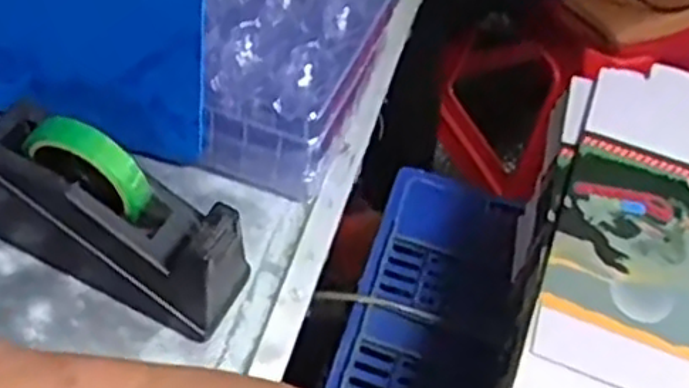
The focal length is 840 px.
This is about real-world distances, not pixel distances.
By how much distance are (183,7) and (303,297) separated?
0.778 feet

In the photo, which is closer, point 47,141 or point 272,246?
point 47,141

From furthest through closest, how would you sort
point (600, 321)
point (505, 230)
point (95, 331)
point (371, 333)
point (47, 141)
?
1. point (505, 230)
2. point (371, 333)
3. point (600, 321)
4. point (95, 331)
5. point (47, 141)

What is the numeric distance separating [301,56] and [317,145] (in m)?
0.076

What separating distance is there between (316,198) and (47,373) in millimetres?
310

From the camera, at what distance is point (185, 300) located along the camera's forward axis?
0.593m

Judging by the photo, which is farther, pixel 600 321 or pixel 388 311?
pixel 388 311

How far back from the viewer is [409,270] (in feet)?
3.231

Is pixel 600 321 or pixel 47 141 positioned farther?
pixel 600 321

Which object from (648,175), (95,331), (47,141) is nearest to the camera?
(47,141)

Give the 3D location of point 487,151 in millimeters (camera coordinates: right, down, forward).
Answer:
(240, -72, 1426)

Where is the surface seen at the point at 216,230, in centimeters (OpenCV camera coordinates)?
(-8.7, 2.5, 56.8)

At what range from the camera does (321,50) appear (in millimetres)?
687

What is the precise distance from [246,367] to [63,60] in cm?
28.9

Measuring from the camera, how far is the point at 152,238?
582 mm

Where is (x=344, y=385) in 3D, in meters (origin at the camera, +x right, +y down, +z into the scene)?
(0.000, 0.200, 0.883)

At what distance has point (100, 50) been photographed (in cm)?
65.2

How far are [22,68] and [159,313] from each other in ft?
0.817

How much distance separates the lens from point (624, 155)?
801 mm

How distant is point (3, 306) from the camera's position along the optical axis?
614mm

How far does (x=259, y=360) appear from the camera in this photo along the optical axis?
2.027ft

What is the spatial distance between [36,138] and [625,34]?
1.173 metres

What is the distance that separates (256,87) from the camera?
0.702m
